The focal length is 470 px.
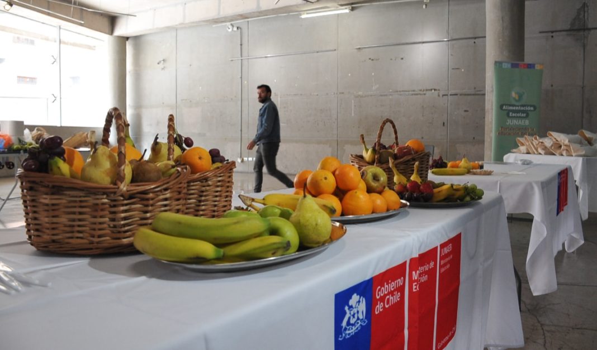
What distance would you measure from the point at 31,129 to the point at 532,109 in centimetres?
981

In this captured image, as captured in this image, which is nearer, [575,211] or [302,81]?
[575,211]

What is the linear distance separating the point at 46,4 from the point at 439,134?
8625 mm

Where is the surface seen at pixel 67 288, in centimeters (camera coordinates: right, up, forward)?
(-38, -19, 78)

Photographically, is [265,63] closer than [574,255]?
No

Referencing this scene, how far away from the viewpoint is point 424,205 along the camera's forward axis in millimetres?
1613

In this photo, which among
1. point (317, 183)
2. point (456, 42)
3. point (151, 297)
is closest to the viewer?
point (151, 297)

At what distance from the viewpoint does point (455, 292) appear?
146 cm

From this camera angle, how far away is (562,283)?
319 centimetres

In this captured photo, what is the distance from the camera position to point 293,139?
10.1 metres

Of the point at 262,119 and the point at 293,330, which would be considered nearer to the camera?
the point at 293,330

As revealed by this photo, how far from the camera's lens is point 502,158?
5.98 metres

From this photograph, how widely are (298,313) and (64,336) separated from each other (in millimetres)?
354

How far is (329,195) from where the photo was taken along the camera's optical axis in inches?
50.9

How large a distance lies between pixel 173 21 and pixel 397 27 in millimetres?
5247

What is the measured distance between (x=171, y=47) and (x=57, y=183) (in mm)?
11616

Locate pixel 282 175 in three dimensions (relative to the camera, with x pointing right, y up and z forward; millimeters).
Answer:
(-203, 0, 6004)

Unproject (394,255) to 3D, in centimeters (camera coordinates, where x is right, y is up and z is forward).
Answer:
(22, -18, 107)

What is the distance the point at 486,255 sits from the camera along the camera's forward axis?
1.73 metres

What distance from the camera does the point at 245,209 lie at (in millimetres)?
1209

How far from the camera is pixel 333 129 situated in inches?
380

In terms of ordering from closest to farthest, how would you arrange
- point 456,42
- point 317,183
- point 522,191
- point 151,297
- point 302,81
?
point 151,297
point 317,183
point 522,191
point 456,42
point 302,81

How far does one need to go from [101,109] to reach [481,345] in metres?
12.5
